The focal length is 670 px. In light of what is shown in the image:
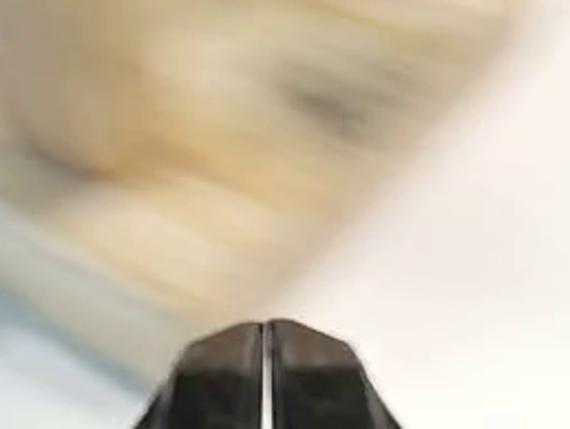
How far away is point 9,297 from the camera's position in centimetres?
15.5

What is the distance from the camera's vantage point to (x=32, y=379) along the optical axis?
140 millimetres

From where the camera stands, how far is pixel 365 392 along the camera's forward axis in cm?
7.2

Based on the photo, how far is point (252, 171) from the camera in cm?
15.5

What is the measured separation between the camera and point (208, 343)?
0.08 m

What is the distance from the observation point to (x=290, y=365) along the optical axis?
75 millimetres

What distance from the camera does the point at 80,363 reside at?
5.45 inches
